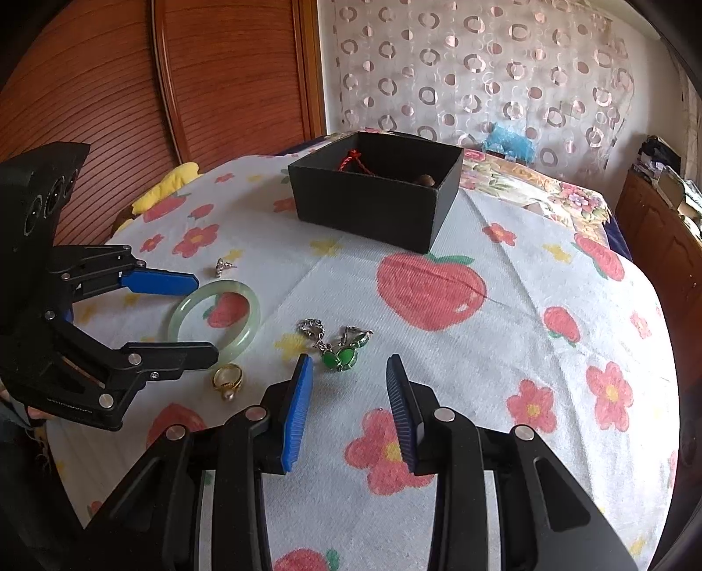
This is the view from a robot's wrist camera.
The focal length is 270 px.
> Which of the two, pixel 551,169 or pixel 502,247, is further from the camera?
Pixel 551,169
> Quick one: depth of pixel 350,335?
0.158 metres
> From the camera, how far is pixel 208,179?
0.365 metres
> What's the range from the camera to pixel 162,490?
0.040 metres
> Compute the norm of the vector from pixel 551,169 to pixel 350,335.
2.080 metres
